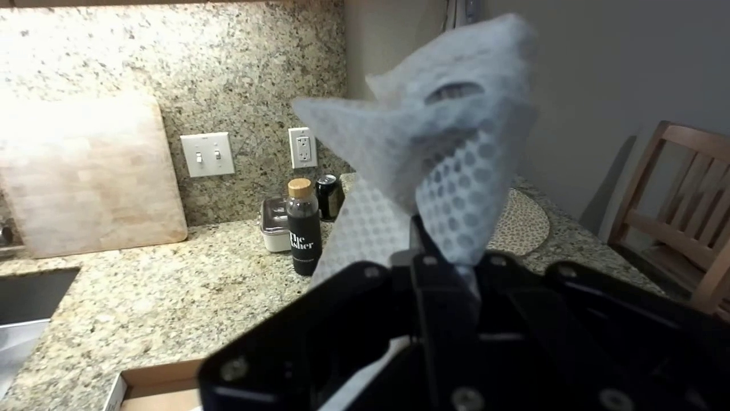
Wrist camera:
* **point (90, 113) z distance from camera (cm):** 97.2
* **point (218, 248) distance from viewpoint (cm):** 111.0
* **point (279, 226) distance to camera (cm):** 106.0
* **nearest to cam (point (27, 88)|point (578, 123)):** point (27, 88)
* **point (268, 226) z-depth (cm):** 106.2
